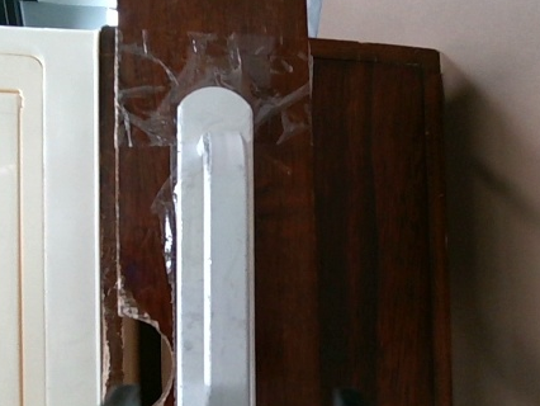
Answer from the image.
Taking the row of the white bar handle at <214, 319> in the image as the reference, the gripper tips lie below it.
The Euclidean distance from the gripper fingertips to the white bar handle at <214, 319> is 0.021 meters.
